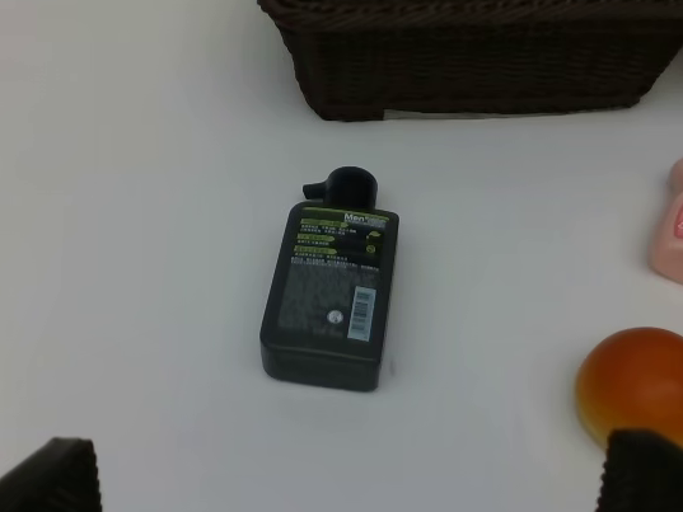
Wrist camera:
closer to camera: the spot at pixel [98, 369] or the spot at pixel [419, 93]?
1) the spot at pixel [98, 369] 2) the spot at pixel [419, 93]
1) the spot at pixel [98, 369]
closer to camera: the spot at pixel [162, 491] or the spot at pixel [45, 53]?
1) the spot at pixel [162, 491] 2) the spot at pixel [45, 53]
1) the spot at pixel [162, 491]
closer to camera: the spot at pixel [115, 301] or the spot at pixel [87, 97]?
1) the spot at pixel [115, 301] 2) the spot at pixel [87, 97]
1) the spot at pixel [115, 301]
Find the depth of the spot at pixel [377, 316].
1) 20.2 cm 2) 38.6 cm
2) 38.6 cm
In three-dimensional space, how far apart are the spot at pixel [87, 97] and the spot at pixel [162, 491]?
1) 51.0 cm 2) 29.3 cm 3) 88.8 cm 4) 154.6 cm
2) 29.3 cm
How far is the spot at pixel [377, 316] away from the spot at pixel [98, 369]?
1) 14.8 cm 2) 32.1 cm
1) 14.8 cm
